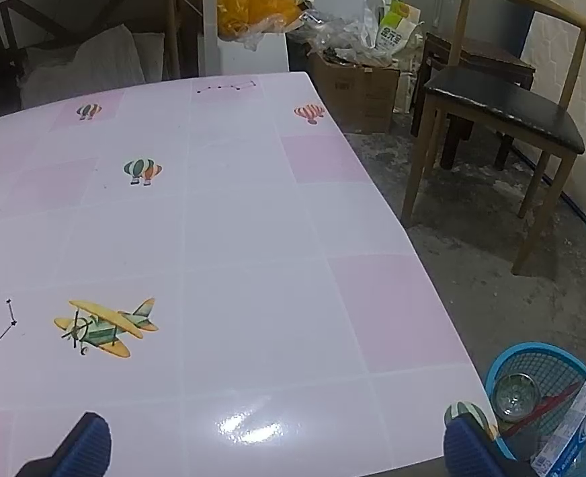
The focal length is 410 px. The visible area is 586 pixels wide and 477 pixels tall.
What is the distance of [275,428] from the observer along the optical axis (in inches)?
7.32

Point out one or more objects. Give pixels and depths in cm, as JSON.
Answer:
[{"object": "pink patterned table", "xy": [138, 230], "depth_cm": 30.3}]

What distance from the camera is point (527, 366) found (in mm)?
584

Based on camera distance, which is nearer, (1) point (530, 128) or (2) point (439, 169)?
(1) point (530, 128)

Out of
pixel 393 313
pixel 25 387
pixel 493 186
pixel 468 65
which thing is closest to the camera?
pixel 25 387

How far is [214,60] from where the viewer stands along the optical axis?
878 mm

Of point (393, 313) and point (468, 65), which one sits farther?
point (468, 65)

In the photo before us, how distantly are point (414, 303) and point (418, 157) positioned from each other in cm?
82.7

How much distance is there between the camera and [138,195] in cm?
34.1

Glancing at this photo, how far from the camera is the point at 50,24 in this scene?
4.643ft

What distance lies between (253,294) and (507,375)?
0.474 meters

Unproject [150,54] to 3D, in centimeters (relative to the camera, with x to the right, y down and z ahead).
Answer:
(-48.9, -67.3, 131.1)

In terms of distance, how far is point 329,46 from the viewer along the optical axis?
1.518m

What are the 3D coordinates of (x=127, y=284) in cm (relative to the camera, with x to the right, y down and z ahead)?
(-10.9, 2.8, 25.7)

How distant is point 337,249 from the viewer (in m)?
0.294

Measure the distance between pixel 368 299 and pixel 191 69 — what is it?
5.202ft

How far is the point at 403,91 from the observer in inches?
62.75

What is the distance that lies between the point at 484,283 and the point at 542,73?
3.510ft
